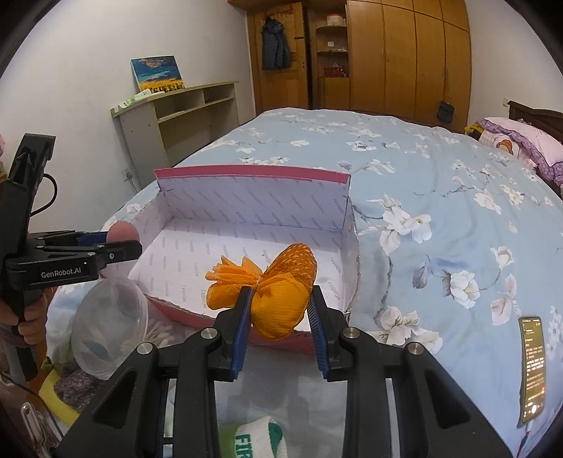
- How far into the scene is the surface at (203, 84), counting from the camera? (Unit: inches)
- around 68.1 inches
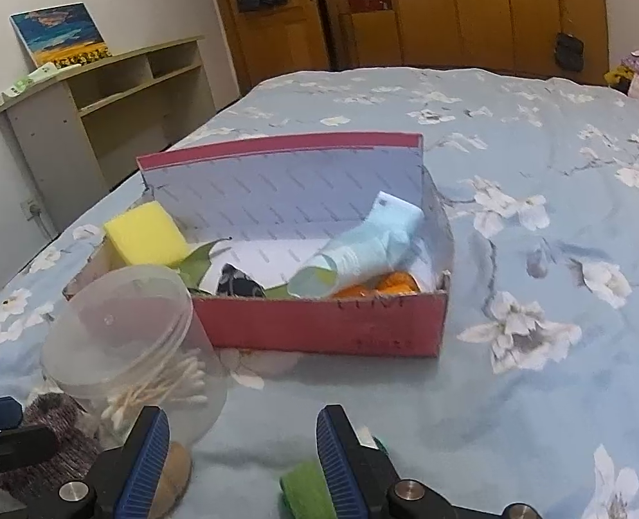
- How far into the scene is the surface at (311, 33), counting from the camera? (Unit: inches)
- around 111.3 inches
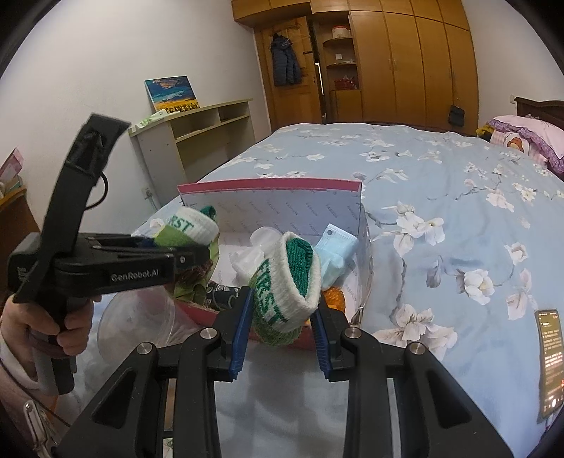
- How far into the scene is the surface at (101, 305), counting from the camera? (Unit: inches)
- around 9.5 inches
